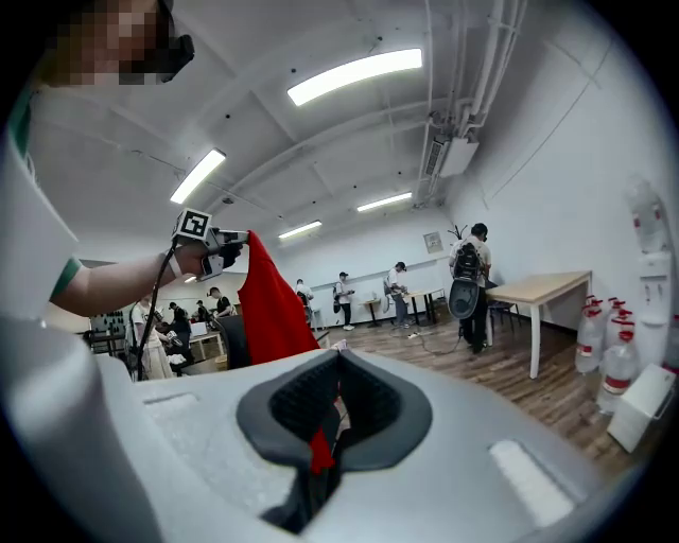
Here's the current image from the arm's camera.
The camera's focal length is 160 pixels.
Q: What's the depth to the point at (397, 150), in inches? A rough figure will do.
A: Approximately 103 in.
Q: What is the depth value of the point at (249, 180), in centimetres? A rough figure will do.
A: Close to 267 cm.
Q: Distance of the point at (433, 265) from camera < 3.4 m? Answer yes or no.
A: no
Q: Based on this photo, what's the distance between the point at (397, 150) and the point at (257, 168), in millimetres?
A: Straight line: 2709 mm.
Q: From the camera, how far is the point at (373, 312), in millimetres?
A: Roughly 4640 mm from the viewpoint.
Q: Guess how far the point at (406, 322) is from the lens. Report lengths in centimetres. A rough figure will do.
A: The point at (406, 322) sits about 359 cm away.
